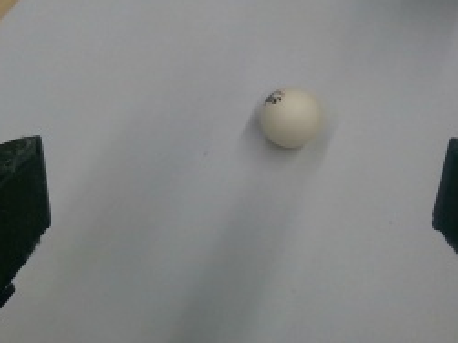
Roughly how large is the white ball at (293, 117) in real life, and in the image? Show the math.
Physical span: about 3.9 cm
Opposite edges: (260, 117), (322, 117)
Span in the image = 322 - 260 = 62 px
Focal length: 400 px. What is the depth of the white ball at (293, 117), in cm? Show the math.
Distance = focal length * physical span / span in the image = 400 * 3.9 / 62 = 25.2 cm
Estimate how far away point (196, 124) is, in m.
0.291
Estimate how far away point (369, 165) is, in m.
0.259
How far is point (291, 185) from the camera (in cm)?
25.9
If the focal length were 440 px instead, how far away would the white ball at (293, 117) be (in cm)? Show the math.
Distance = focal length * physical span / span in the image = 440 * 3.9 / 62 = 27.7 cm
